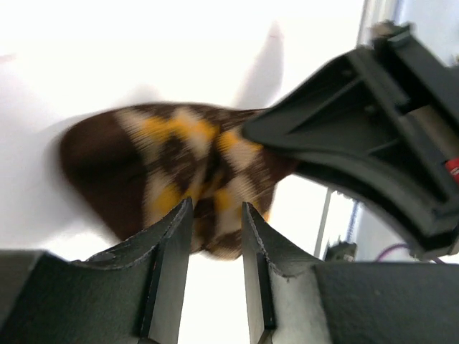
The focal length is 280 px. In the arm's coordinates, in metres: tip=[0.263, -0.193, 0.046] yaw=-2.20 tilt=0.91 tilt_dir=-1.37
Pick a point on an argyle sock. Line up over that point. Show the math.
Argyle sock: at (179, 173)
Going straight down, the gripper lands at: (195, 197)
Error right in the picture ≈ -0.011 m
Error up in the picture ≈ 0.017 m
Picture right, in the arm's axes = (cos(yaw), sin(yaw)) = (cos(-2.20), sin(-2.20)) = (-0.589, -0.808)
Picture up, in the arm's axes = (-sin(yaw), cos(yaw)) = (0.808, -0.589)
Move = error right × picture right + error up × picture up = -0.011 × (-0.589, -0.808) + 0.017 × (0.808, -0.589) = (0.020, -0.001) m
New position = tip + move = (0.263, -0.193) + (0.020, -0.001) = (0.283, -0.194) m
Length of the move = √(0.020² + (-0.001)²) = 0.02002 m
Lined up to begin with (within 0.02 m)? 0.02002 ≥ 0.02, so no
